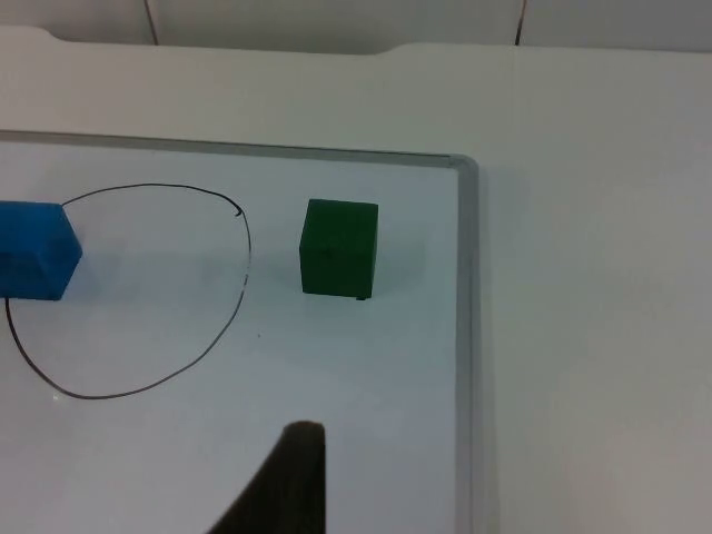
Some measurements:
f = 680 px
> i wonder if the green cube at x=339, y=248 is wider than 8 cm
No
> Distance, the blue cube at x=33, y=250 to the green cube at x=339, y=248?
The distance separating the blue cube at x=33, y=250 and the green cube at x=339, y=248 is roughly 19.9 cm.
